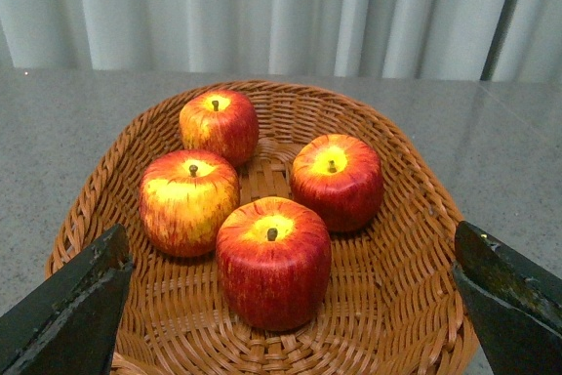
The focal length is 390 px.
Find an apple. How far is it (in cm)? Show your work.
Location: (272, 248)
Opposite edges: (273, 197), (273, 330)
Apparent span = 330 - 197 = 133 px
True span: about 7.4 cm
Depth = focal length * true span / apparent span = 390 * 7.4 / 133 = 21.7 cm
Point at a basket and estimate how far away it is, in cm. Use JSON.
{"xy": [391, 316], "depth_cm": 22.8}
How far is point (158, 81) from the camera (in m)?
0.619
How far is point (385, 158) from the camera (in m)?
0.317
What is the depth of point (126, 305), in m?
0.226
